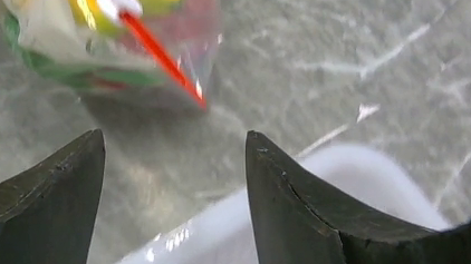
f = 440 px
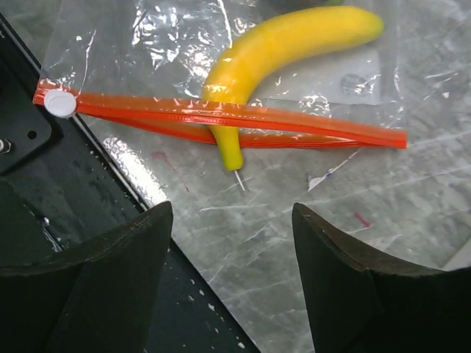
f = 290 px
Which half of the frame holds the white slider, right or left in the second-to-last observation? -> Left.
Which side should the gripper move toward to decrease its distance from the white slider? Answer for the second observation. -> Left.
